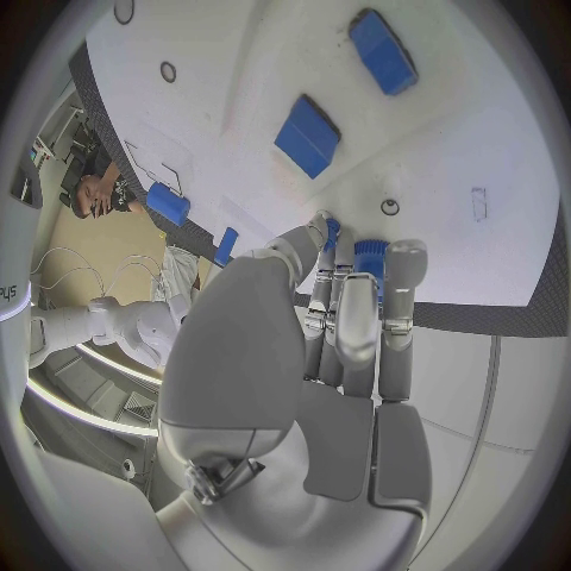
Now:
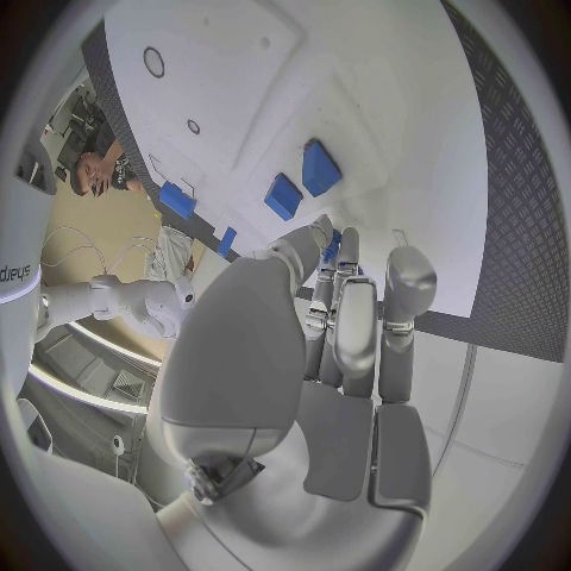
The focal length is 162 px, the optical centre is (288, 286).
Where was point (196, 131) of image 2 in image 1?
[172, 78]
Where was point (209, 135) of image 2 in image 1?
[188, 75]
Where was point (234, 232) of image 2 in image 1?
[235, 233]
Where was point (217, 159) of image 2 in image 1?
[202, 118]
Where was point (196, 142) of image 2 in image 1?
[175, 100]
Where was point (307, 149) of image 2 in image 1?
[353, 33]
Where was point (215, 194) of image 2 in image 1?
[208, 183]
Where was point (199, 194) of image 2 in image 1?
[189, 189]
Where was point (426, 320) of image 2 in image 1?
[471, 319]
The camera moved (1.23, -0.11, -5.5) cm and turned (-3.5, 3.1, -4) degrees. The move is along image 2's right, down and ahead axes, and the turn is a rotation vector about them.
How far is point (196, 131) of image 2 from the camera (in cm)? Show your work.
In image 1: (172, 78)
Lens distortion: too large to triangulate
Depth by eye ~ 9.2 cm
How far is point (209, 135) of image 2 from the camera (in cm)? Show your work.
In image 1: (188, 75)
Lens distortion: too large to triangulate
Depth by eye ~ 9.3 cm
